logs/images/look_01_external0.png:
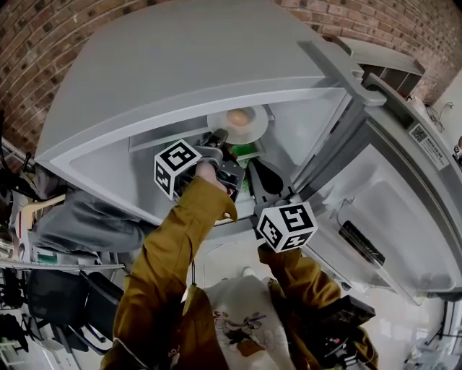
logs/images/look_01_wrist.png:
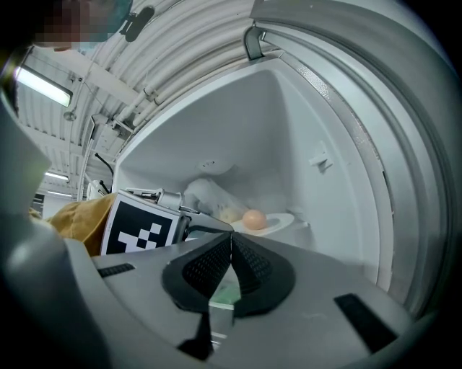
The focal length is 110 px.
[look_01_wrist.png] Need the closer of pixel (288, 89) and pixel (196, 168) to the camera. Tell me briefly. Looks like pixel (288, 89).
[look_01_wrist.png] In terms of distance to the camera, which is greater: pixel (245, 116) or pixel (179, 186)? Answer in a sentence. Pixel (179, 186) is further.
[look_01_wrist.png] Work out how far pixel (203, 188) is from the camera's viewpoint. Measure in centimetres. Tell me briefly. Roughly 36.0cm from the viewpoint.
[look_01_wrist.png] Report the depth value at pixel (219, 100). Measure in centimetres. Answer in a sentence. Pixel (219, 100) sits about 14.5cm away.
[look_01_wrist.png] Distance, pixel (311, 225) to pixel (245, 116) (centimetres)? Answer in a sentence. I'd say 23.9cm.
